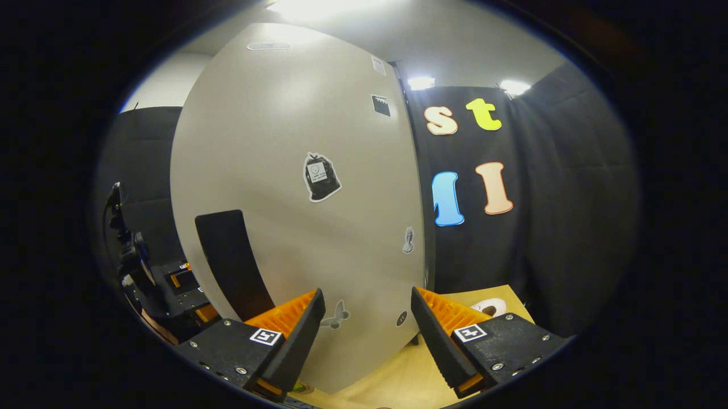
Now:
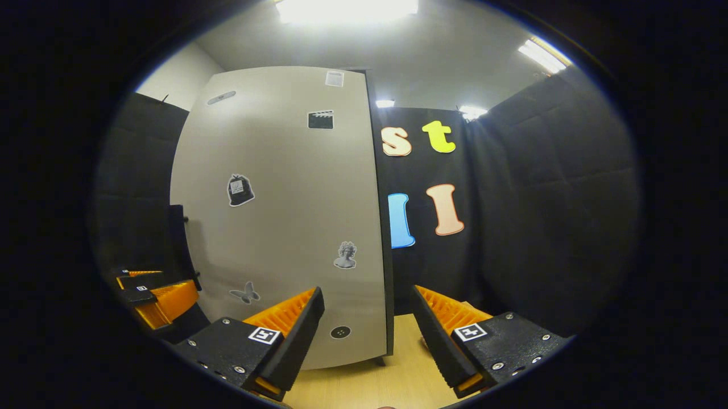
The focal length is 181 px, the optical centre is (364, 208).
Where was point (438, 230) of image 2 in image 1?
[487, 209]
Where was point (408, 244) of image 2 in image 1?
[457, 222]
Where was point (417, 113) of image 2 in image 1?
[458, 91]
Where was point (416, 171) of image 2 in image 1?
[464, 149]
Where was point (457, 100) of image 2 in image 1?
[496, 78]
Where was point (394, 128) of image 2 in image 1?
[438, 107]
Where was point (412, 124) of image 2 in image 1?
[455, 103]
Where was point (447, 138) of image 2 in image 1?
[492, 115]
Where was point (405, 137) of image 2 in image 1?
[449, 116]
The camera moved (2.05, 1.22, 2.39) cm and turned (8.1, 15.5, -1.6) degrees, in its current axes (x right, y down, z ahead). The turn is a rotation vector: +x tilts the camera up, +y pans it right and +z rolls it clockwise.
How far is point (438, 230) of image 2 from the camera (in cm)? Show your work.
Same point in image 1: (487, 209)
Lens distortion: too large to triangulate
Estimated depth: about 85.1 cm
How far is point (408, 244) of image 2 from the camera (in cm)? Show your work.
Same point in image 1: (457, 222)
Lens distortion: too large to triangulate
Estimated depth: about 83.3 cm
